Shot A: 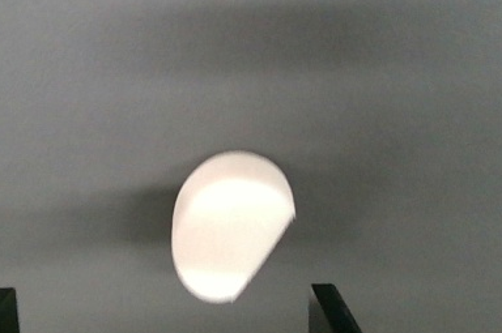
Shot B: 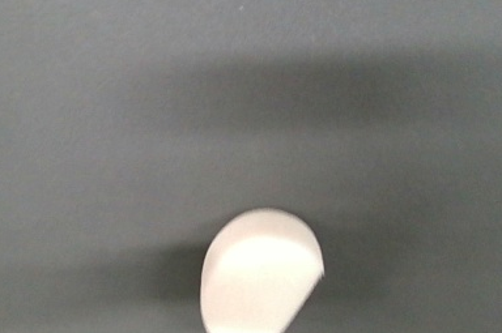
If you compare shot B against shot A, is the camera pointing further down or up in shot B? Up
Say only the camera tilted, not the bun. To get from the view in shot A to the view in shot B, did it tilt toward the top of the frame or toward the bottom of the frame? Toward the top of the frame
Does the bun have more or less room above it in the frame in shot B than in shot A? More
